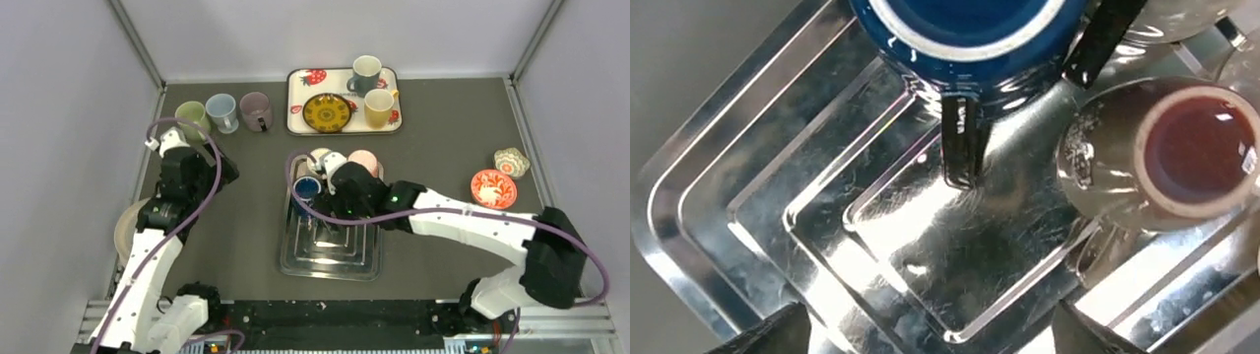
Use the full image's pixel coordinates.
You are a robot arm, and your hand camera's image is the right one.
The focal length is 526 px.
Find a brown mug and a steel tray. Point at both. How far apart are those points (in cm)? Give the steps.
Brown mug: at (1184, 151), depth: about 16.5 cm
Steel tray: at (750, 261), depth: about 27.3 cm
Offset across the image: about 18.1 cm
Depth offset = 27.3 - 16.5 = 10.8 cm
Straight-line distance = sqrt(offset across the image^2 + depth offset^2) = sqrt(18.1^2 + 10.8^2) = 21.1 cm
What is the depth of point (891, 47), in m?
0.172
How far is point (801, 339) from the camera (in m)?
0.140
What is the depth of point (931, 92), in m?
0.198
